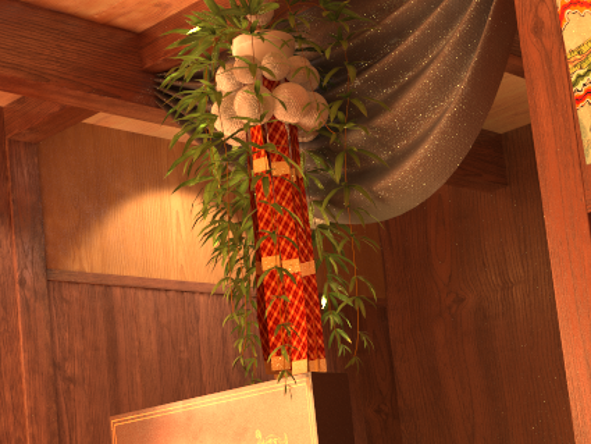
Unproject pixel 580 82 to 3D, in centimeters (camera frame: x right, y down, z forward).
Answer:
(68, -34, 293)

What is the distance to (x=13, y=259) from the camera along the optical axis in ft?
15.3

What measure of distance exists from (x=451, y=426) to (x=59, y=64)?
104 inches

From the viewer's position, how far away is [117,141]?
5.14 metres

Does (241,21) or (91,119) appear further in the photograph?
(91,119)

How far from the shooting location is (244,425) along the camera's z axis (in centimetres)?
336

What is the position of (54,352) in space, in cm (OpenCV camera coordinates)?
(-88, 49, 468)

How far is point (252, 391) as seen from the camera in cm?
335

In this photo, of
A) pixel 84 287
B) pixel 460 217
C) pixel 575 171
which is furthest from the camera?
pixel 460 217

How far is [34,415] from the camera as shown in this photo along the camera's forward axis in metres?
4.54

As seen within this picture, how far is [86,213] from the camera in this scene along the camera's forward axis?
16.2 feet

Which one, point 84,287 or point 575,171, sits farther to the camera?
point 84,287

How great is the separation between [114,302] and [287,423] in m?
1.81

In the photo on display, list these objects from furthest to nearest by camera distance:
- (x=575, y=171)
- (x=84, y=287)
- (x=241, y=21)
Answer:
(x=84, y=287)
(x=241, y=21)
(x=575, y=171)

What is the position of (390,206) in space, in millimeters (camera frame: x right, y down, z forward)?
(268, -43, 3485)

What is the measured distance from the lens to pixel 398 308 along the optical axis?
5984 mm

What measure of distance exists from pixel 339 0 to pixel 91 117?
157cm

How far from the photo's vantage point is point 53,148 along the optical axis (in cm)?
492

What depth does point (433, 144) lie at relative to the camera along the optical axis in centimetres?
333

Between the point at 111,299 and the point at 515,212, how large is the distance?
1.84m

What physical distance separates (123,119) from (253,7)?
1656mm

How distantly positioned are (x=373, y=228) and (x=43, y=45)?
2489 millimetres
